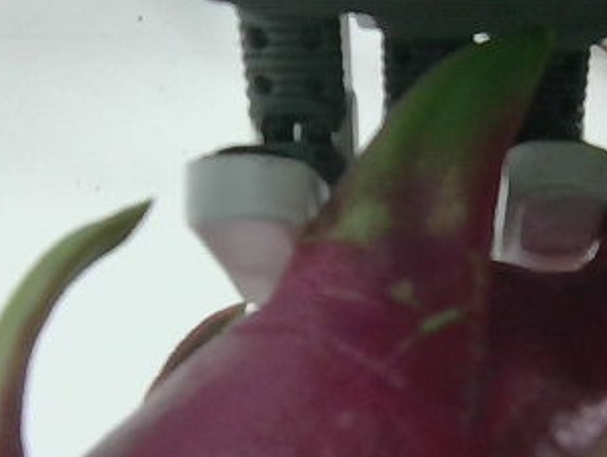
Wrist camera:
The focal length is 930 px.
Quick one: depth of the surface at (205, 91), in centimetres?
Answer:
78.3 cm
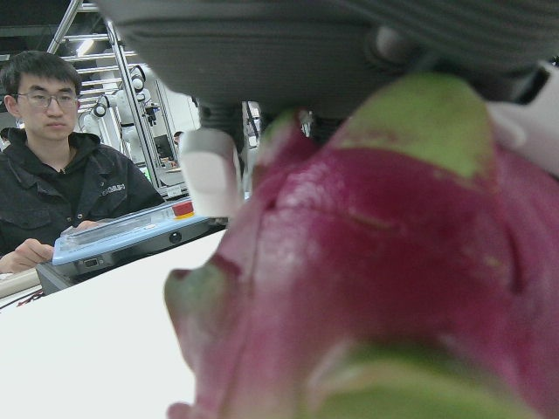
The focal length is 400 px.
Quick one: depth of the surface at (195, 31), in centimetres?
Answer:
7.8 cm
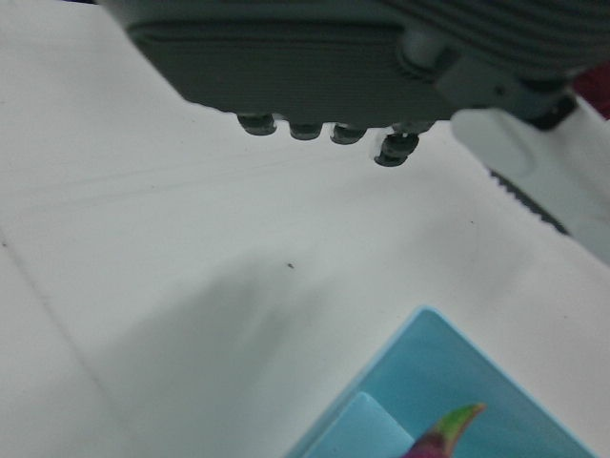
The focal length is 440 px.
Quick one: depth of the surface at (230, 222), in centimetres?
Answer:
45.4 cm
